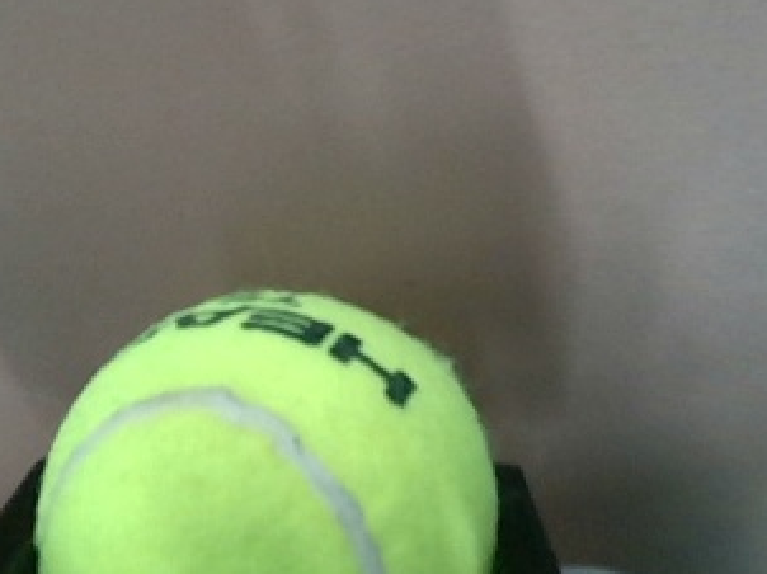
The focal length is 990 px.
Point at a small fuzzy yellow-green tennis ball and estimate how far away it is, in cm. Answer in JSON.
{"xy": [267, 499], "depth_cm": 11.6}
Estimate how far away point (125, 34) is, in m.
0.15
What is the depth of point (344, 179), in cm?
15.2
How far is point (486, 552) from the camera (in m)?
0.13
